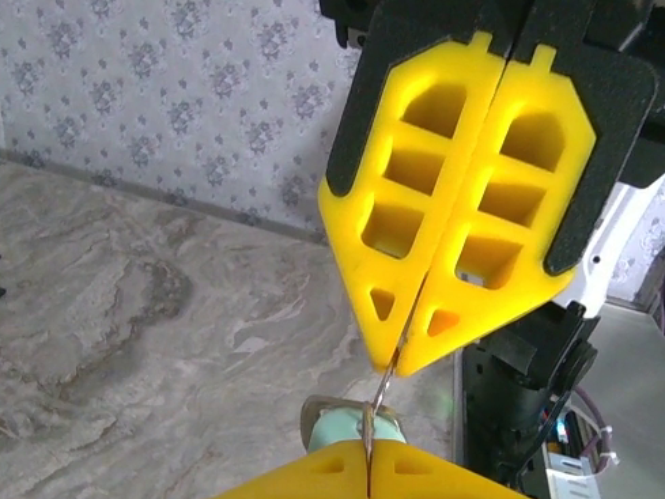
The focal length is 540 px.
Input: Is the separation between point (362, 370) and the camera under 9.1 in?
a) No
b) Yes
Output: a
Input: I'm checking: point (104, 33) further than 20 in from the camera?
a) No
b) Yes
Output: b
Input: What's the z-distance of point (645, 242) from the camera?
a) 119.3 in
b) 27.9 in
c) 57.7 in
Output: b
